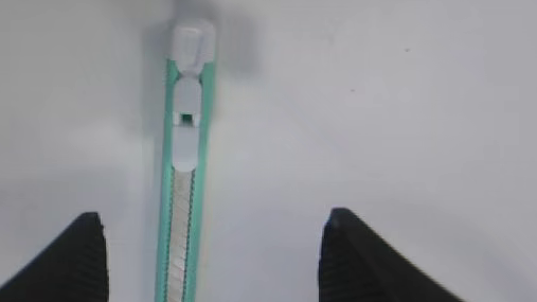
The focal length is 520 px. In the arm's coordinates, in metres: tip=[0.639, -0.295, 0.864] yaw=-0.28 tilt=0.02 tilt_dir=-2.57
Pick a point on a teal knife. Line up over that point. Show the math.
Teal knife: at (181, 201)
Going straight down, the gripper lands at: (209, 120)
Offset right in the picture ≈ -0.010 m
Offset up in the picture ≈ -0.035 m
Picture right, in the arm's axes = (cos(yaw), sin(yaw)) = (cos(-0.28), sin(-0.28)) = (0.961, -0.276)
Picture up, in the arm's axes = (-sin(yaw), cos(yaw)) = (0.276, 0.961)
Move = offset right × picture right + offset up × picture up = -0.010 × (0.961, -0.276) + (-0.035) × (0.276, 0.961) = (-0.019, -0.031) m
New position = tip + move = (0.639, -0.295) + (-0.019, -0.031) = (0.620, -0.326) m
Length of the move = √((-0.019)² + (-0.031)²) = 0.036 m
Lined up to begin with (within 0.02 m)? 0.036 ≥ 0.02, so no
